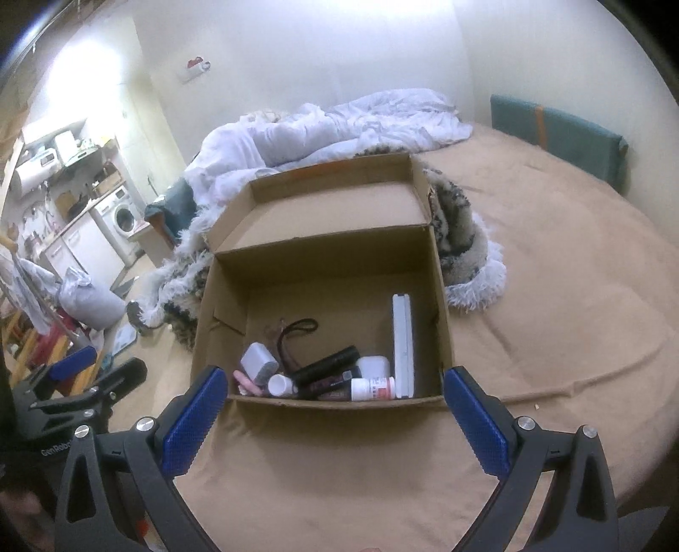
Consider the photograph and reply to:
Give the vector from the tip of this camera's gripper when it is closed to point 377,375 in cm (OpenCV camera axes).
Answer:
(4.5, 5.6, 16.0)

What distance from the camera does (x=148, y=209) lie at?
494mm

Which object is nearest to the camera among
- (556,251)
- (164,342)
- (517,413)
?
(517,413)

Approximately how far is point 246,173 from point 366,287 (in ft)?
1.469

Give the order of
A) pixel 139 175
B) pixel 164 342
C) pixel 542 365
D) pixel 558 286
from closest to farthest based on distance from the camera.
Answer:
pixel 542 365, pixel 558 286, pixel 164 342, pixel 139 175

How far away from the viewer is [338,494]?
0.216 m

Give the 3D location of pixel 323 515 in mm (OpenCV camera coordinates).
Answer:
(-15, 230, 200)

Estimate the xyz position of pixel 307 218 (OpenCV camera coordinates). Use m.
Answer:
(-0.039, -0.100, 0.333)

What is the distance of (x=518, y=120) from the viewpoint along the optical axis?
0.858m

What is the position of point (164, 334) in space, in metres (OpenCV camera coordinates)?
(-0.963, 0.225, 1.216)

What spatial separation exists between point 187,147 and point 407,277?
72.72 inches

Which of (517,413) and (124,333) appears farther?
(124,333)

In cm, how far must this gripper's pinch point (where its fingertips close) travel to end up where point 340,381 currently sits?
17.3

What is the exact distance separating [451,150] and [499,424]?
3.689ft

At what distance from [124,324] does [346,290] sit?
182.4cm

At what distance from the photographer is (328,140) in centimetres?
88.3

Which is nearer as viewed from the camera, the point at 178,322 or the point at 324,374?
the point at 324,374

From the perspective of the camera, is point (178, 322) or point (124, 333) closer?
point (178, 322)

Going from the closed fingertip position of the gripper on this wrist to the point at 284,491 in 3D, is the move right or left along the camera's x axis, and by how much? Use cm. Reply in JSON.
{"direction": "left", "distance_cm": 6.0}

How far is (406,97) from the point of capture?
121.1cm

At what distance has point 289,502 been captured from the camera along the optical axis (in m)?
0.216

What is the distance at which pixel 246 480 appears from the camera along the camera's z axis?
0.240 metres

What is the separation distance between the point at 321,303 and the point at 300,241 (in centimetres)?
10.4

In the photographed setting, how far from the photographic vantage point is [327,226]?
302 millimetres

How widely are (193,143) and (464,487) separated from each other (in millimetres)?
2062

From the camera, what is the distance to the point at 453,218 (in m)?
0.378

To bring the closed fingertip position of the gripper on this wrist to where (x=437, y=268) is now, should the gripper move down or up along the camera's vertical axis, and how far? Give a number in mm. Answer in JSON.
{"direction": "up", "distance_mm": 62}
